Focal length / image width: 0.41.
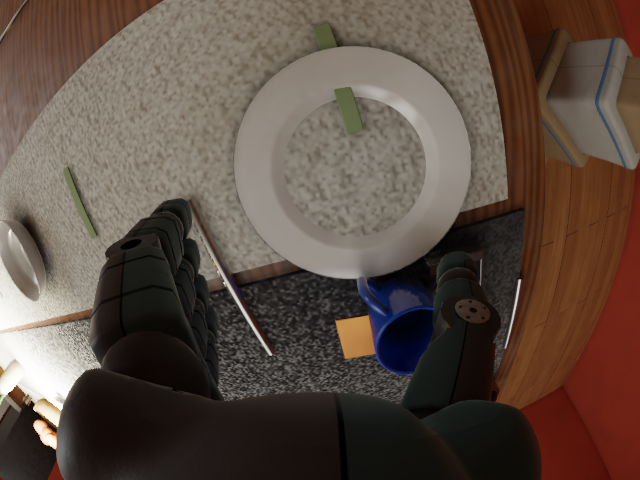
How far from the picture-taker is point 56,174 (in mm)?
259

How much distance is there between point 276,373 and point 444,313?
15.26 inches

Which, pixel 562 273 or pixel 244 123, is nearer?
pixel 244 123

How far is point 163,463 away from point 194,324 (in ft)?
0.396

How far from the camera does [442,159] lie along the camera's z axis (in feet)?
0.832

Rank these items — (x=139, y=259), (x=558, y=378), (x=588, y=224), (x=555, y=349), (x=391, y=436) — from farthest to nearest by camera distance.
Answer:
1. (x=558, y=378)
2. (x=555, y=349)
3. (x=588, y=224)
4. (x=139, y=259)
5. (x=391, y=436)

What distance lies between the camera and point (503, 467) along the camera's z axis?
1.03 inches

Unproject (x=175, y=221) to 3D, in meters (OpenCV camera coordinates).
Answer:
(-0.072, -0.009, 0.118)

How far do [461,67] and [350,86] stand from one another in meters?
0.129

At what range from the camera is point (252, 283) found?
1.088ft

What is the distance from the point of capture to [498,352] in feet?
1.324

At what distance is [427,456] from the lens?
0.022 meters

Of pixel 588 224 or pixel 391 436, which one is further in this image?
pixel 588 224

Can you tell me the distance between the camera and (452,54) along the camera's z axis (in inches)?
8.17

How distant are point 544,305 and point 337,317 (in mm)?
1902

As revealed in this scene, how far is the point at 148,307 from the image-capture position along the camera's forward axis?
0.170ft

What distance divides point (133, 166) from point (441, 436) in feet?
1.196

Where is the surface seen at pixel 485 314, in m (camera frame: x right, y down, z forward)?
(0.076, 0.034, 0.101)

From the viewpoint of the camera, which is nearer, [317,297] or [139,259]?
[139,259]

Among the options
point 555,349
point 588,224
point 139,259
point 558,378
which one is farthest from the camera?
point 558,378

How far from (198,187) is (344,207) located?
168 millimetres

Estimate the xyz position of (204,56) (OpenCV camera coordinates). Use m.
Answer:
(-0.122, -0.194, 0.213)

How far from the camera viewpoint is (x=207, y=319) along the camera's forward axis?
17.4 cm
